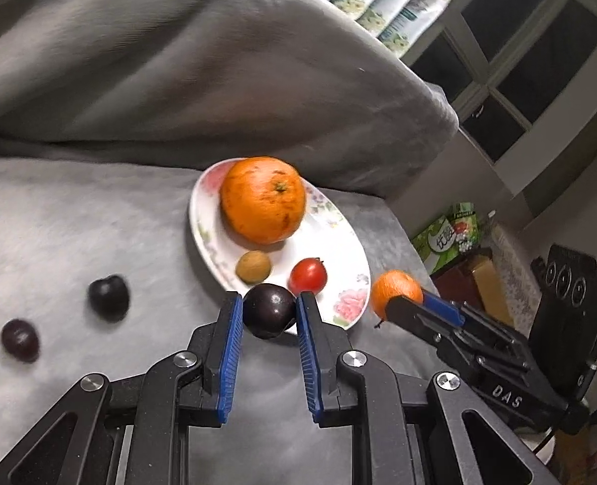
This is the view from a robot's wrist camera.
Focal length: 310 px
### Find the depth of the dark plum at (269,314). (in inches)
4.7 in.

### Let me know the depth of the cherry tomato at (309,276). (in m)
0.254 m.

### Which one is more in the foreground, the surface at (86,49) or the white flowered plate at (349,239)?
The surface at (86,49).

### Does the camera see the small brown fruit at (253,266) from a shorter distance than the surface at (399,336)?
Yes.

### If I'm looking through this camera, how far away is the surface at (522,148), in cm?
143.0 cm.

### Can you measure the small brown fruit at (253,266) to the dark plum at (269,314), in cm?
11.3 cm.

